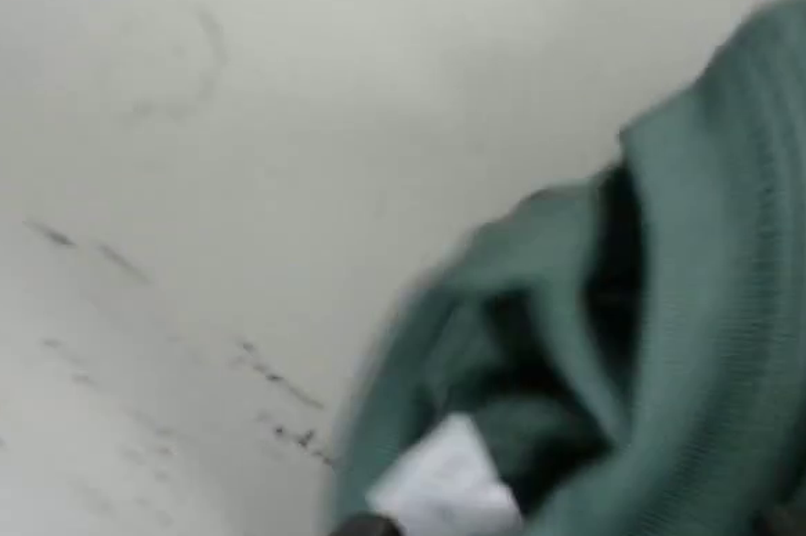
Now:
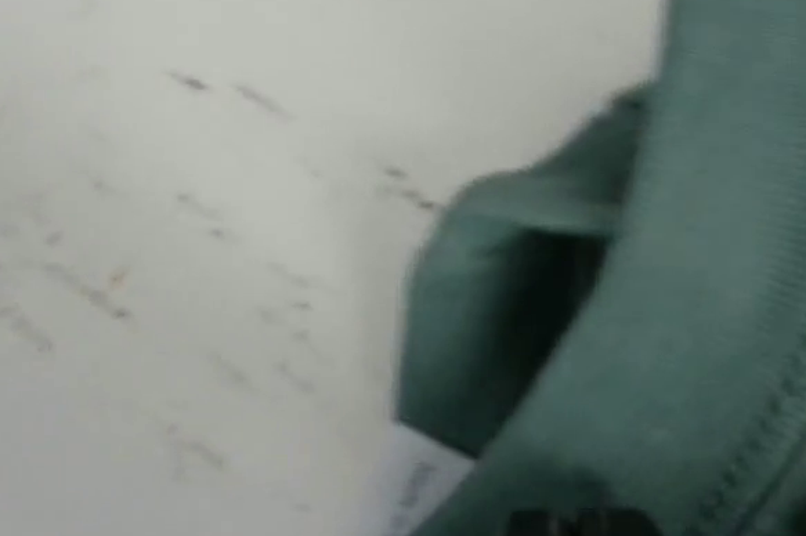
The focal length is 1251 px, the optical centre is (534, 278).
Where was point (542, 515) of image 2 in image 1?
on the gripper
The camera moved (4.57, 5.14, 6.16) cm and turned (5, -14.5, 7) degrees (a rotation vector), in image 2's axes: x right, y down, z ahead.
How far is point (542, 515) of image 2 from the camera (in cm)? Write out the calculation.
Same point in image 1: it moves with the camera, so can't triangulate
Depth ≈ 11.2 cm
